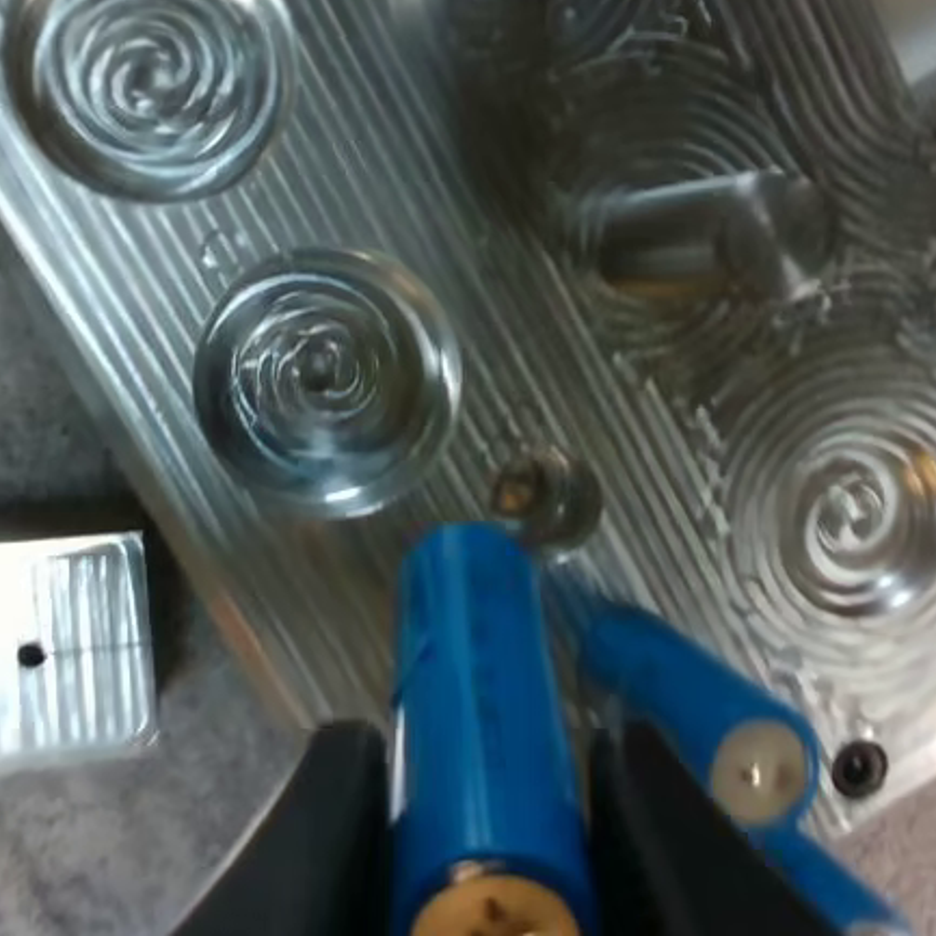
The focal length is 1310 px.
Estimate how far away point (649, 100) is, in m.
0.20
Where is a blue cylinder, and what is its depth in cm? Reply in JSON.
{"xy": [485, 800], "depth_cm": 9.3}
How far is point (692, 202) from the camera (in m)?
0.17
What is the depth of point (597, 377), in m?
0.21
